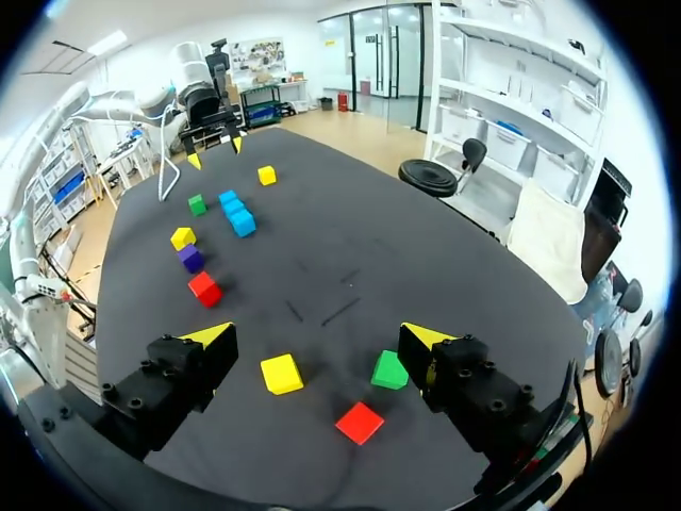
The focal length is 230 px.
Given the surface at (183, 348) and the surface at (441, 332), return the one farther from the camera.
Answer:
The surface at (441, 332).
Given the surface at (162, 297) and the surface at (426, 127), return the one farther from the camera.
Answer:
The surface at (426, 127).
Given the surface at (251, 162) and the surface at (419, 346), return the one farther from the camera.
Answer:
The surface at (251, 162).
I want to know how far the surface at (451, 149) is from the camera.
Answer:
Roughly 155cm.
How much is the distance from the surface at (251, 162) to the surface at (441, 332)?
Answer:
Roughly 59cm.
